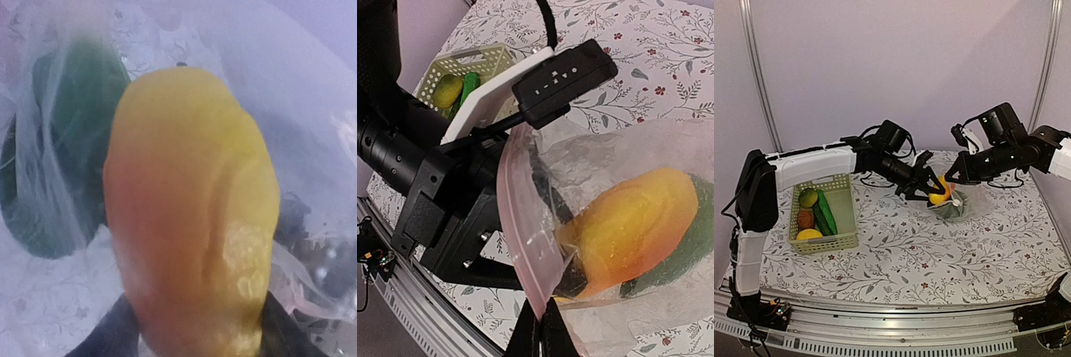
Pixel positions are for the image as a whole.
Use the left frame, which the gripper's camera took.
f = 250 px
Prompt: Is the yellow-orange fruit at (x=192, y=215) or the point at (x=113, y=33) the nearer one? Use a full sentence.
Response: From the camera's viewpoint, the closer of the yellow-orange fruit at (x=192, y=215) and the point at (x=113, y=33) is the yellow-orange fruit at (x=192, y=215).

Prompt: Checking: how far is the point at (x=21, y=315) from my camera right now in cm? Roughly is fine. Use a full sentence.
Response: Seen from the camera, the point at (x=21, y=315) lies at a depth of 19 centimetres.

Prompt: What's the 3D distance the yellow-orange fruit at (x=192, y=215) to the point at (x=172, y=289) in cm? Roughly is fine. Use a full sentence.
Response: The Euclidean distance from the yellow-orange fruit at (x=192, y=215) to the point at (x=172, y=289) measures 2 centimetres.

